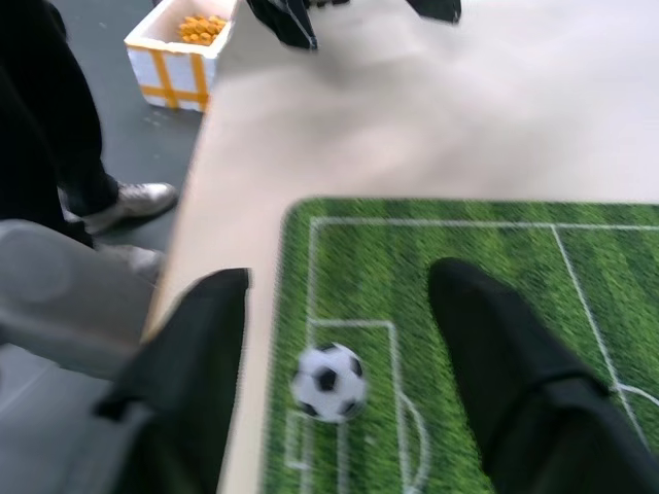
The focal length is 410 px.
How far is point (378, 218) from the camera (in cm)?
17.5
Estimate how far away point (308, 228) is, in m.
0.171
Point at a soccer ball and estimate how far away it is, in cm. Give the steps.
Pixel: (327, 386)
Opposite edges: (319, 347), (337, 422)
Size in the image = √((337 − 319)² + (422 − 347)²) = 77 px
Physical size ≈ 2.2 cm
Depth = focal length × physical size ÷ size in the image = 410 × 2.2 ÷ 77 = 11.7 cm
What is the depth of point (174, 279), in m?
0.159
